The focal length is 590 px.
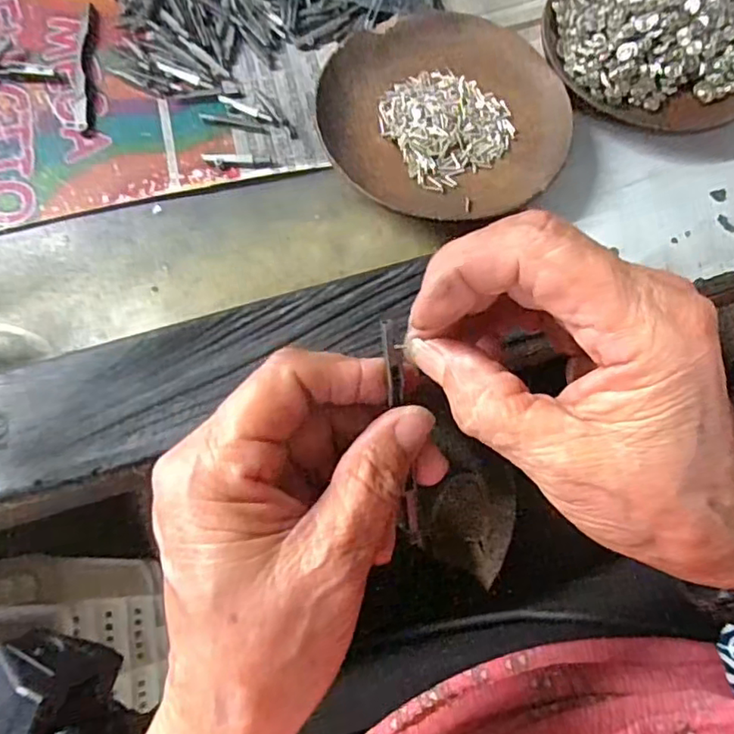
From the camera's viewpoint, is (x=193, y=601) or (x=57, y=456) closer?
(x=193, y=601)

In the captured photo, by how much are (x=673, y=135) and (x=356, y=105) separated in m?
0.15

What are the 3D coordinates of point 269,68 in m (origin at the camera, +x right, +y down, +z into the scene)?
(-0.047, -0.149, 0.304)

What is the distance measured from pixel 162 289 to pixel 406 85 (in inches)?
5.83

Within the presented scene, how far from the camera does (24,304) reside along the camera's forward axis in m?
0.27

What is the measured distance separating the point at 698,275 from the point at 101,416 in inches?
10.19

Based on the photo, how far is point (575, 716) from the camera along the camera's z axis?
249 mm

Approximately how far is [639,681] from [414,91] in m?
0.29

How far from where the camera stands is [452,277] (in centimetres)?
14.9

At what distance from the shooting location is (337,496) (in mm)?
174

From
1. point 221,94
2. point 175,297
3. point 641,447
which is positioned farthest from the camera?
point 221,94

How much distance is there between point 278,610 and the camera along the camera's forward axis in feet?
0.52

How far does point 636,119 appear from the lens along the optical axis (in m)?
0.28

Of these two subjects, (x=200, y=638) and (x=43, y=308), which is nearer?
(x=200, y=638)

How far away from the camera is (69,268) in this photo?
0.28 meters

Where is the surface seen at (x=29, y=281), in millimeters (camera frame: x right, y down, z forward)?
(-143, -37, 273)

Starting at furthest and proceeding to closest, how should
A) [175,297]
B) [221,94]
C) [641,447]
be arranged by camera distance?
1. [221,94]
2. [175,297]
3. [641,447]

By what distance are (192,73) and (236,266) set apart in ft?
0.35

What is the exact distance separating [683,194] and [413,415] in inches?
7.38

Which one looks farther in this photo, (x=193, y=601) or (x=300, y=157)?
(x=300, y=157)

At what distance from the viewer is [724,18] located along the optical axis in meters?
0.28

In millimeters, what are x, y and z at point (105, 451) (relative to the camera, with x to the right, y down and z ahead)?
(-97, 32, 237)

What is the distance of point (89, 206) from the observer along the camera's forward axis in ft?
0.92
